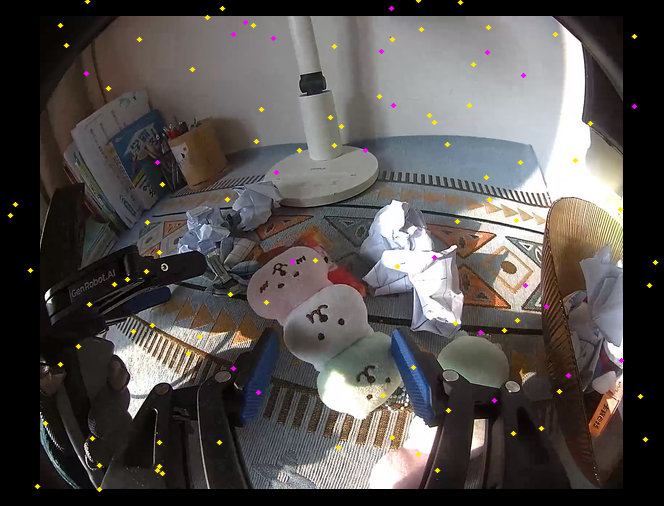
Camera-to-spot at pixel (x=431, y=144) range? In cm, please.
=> Roughly 28.0 centimeters from the viewpoint.
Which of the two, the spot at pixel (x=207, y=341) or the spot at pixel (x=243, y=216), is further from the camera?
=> the spot at pixel (x=243, y=216)
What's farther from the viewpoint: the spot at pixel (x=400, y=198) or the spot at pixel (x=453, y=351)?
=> I think the spot at pixel (x=400, y=198).
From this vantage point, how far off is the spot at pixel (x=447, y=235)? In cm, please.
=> That's 19.6 centimeters.
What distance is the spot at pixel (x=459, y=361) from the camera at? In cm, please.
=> 10.2 centimeters from the camera.
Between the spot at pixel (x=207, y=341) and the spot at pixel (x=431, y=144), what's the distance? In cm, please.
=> I'd say 38.0 centimeters.
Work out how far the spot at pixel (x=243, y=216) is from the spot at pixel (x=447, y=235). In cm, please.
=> The distance is about 20.7 centimeters.
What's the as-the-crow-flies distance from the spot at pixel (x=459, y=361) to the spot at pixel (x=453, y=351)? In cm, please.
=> 0.7 centimeters or so.
